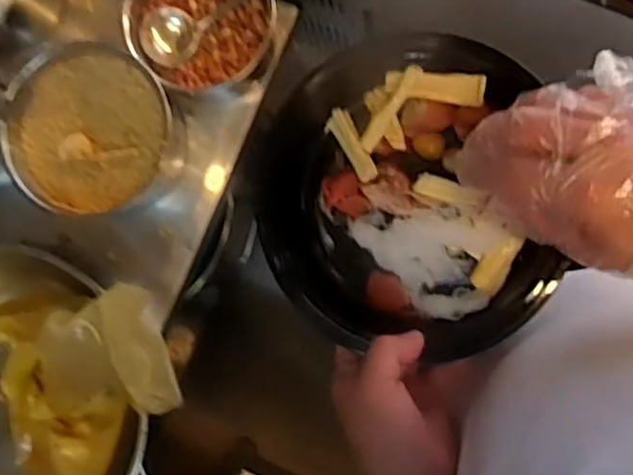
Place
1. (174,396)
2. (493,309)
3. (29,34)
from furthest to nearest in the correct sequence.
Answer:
(29,34)
(174,396)
(493,309)

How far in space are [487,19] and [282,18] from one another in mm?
230

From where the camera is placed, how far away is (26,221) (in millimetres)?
792

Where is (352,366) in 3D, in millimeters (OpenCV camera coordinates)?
(25, 92, 503)

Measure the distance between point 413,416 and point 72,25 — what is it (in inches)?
24.64

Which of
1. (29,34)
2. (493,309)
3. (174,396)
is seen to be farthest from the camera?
(29,34)

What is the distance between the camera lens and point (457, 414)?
503 mm

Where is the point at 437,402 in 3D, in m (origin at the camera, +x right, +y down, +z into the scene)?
(0.088, 0.120, 0.520)

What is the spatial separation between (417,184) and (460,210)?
3.9cm

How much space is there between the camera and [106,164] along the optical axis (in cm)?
73.5

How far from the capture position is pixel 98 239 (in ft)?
2.671

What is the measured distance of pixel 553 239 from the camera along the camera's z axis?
42.2 centimetres

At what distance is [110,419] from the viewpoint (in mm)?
772

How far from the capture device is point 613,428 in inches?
14.88

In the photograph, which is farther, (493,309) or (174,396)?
(174,396)

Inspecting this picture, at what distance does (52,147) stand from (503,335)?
511 millimetres

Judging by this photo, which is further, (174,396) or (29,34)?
(29,34)

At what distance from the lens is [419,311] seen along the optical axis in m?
0.533

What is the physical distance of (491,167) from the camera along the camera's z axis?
0.430 m

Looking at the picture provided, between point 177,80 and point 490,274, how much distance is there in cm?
38.9

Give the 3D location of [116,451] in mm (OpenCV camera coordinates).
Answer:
(-217, 229, 743)

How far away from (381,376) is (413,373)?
7.3 centimetres
